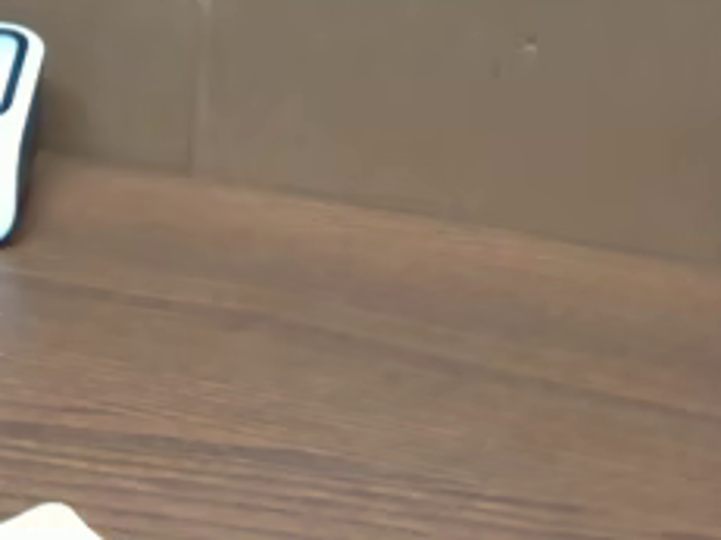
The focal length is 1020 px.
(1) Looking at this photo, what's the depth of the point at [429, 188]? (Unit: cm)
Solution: I'd say 62.5cm.
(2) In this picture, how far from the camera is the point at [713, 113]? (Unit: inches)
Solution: Close to 22.9in.
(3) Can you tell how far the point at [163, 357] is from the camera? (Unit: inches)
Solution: 17.9in.
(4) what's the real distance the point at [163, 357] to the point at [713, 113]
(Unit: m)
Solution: It comes to 0.338m.
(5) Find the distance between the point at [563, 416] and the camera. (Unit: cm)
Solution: Somewhere near 46.1cm.
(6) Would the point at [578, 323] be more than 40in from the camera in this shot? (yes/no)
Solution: no
